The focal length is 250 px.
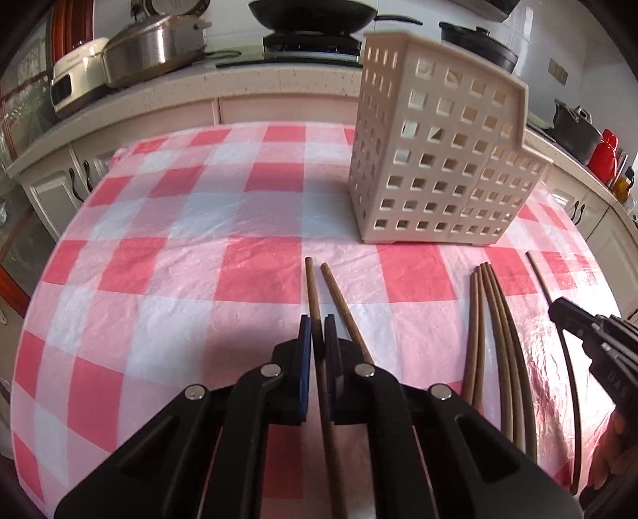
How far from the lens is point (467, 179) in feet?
0.442

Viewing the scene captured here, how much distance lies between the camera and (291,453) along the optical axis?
95 mm

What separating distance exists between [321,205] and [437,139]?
4.58 inches

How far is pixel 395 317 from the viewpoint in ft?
0.482

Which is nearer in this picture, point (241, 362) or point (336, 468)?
point (336, 468)

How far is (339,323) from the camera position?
0.143 meters

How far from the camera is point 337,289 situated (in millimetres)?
155

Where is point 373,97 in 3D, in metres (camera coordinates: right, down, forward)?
(0.035, -0.106, 0.130)

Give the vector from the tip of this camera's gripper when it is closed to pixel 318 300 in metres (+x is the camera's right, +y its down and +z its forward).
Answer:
(0.000, -0.011, 0.021)

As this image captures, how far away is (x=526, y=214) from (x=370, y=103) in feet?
0.928

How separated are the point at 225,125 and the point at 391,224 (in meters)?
0.315

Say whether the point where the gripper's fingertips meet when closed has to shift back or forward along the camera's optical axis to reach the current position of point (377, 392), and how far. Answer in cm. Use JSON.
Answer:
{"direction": "back", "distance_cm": 6.5}

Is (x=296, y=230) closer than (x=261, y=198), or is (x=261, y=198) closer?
(x=296, y=230)

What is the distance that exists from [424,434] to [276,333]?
98 millimetres

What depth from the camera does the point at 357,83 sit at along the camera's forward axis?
0.271 metres

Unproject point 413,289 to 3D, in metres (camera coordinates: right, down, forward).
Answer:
(0.066, 0.018, 0.162)

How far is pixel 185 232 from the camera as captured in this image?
180 mm

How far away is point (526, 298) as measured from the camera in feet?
0.532

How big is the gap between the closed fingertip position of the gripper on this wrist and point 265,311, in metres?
0.035

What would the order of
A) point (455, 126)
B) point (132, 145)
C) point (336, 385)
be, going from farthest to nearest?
point (132, 145) > point (455, 126) > point (336, 385)

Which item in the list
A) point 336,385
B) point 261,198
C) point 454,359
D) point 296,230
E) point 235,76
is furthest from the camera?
point 235,76

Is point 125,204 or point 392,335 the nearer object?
point 392,335

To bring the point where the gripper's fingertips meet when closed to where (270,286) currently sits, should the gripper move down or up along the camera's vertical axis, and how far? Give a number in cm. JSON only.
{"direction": "up", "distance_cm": 2.0}

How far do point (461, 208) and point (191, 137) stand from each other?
1.187 ft

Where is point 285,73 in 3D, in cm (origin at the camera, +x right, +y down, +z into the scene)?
(-4.4, -25.4, 25.9)

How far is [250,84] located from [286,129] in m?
0.089

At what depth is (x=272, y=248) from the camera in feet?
0.575
